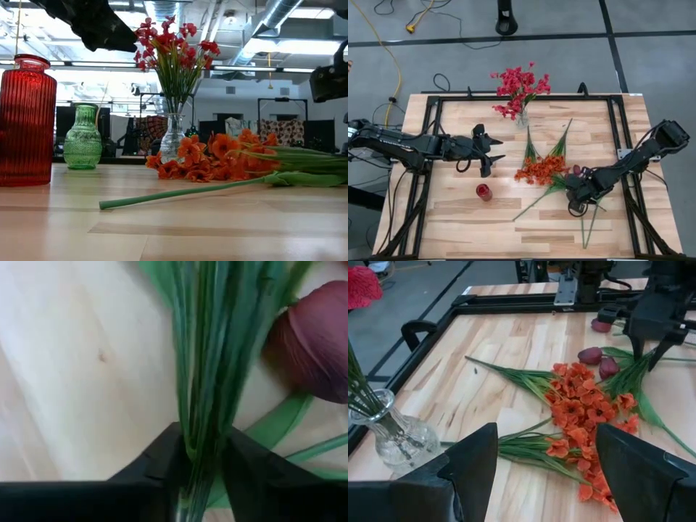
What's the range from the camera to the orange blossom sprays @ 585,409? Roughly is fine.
Approximately 33 cm.
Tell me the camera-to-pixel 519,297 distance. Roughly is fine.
Approximately 66 cm.
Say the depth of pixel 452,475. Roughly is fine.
Approximately 6 cm.
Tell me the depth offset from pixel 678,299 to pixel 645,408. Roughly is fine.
Approximately 6 cm.
